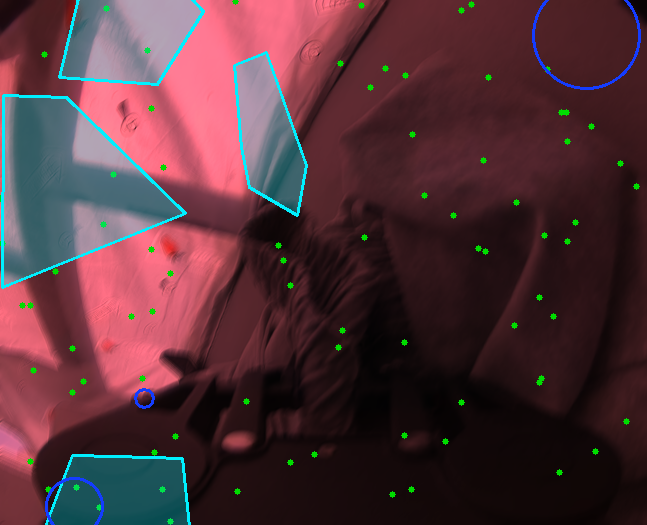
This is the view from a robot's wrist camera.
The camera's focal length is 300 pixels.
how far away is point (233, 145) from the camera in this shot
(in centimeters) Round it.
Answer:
~42cm
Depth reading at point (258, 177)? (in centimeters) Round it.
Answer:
~46cm
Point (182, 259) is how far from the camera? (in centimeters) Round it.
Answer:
~56cm
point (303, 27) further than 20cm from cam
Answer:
yes
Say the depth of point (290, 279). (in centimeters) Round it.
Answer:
~13cm
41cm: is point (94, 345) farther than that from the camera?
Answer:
yes
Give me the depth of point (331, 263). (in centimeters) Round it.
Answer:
~14cm
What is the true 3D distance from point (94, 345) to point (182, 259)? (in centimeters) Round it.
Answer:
~49cm
